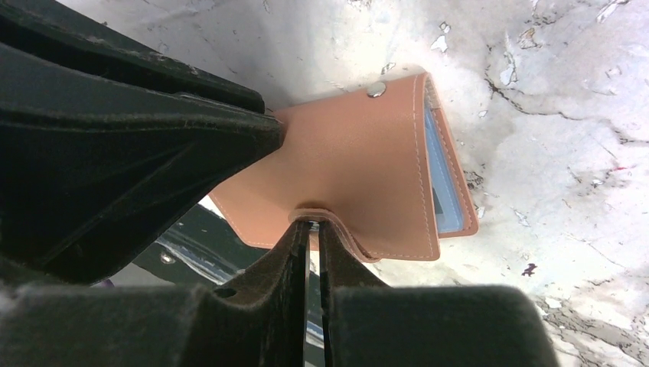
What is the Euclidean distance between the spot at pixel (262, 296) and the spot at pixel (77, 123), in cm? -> 5.0 centimeters
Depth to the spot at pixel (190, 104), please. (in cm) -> 9.1 centimeters
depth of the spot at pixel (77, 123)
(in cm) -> 6.3 centimeters
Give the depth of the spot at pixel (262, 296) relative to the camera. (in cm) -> 7.0 centimeters
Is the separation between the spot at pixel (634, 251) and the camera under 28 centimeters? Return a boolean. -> True
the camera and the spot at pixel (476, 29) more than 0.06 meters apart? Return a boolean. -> True
